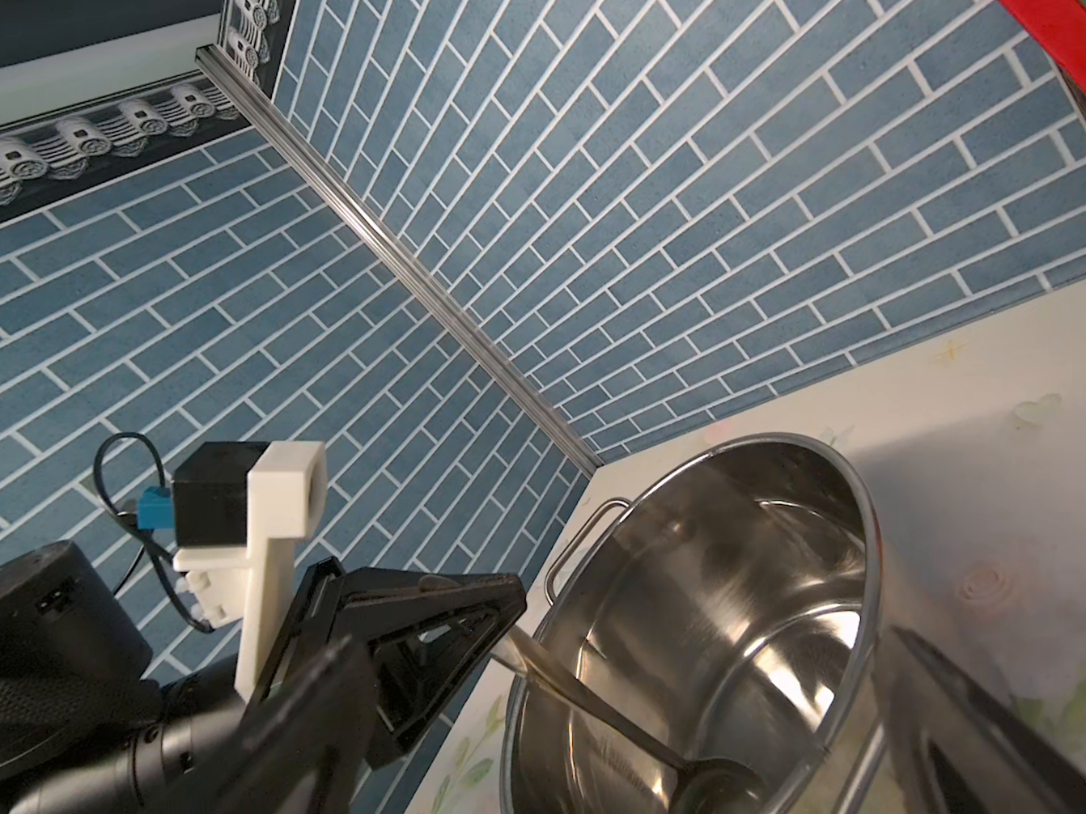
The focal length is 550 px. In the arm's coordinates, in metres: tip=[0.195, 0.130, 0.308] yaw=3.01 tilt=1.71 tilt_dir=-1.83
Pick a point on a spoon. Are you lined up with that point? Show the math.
Spoon: at (716, 785)
Spot straight below the gripper: below the picture
Error right in the picture ≈ -0.145 m
Error up in the picture ≈ 0.212 m
Picture right, in the arm's axes = (cos(yaw), sin(yaw)) = (cos(3.01), sin(3.01)) = (-0.991, 0.131)
Picture up, in the arm's axes = (-sin(yaw), cos(yaw)) = (-0.131, -0.991)
Move = error right * picture right + error up * picture up = -0.145 * (-0.991, 0.131) + 0.212 * (-0.131, -0.991) = (0.116, -0.229) m
Goal = tip + move = (0.195, 0.130) + (0.116, -0.229) = (0.311, -0.099) m
Distance to move = sqrt(0.116^2 + (-0.229)^2) = 0.257 m
Lined up (within 0.02 m)? 0.257 >= 0.02, so no
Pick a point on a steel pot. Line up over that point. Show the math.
Steel pot: at (710, 620)
Spot straight below the gripper: below the picture
Error right in the picture ≈ -0.104 m
Error up in the picture ≈ 0.302 m
Picture right, in the arm's axes = (cos(yaw), sin(yaw)) = (cos(3.01), sin(3.01)) = (-0.991, 0.131)
Picture up, in the arm's axes = (-sin(yaw), cos(yaw)) = (-0.131, -0.991)
Move = error right * picture right + error up * picture up = -0.104 * (-0.991, 0.131) + 0.302 * (-0.131, -0.991) = (0.064, -0.313) m
Goal = tip + move = (0.195, 0.130) + (0.064, -0.313) = (0.259, -0.183) m
Distance to move = sqrt(0.064^2 + (-0.313)^2) = 0.319 m
Lined up before the move (within 0.02 m)? 0.319 >= 0.02, so no
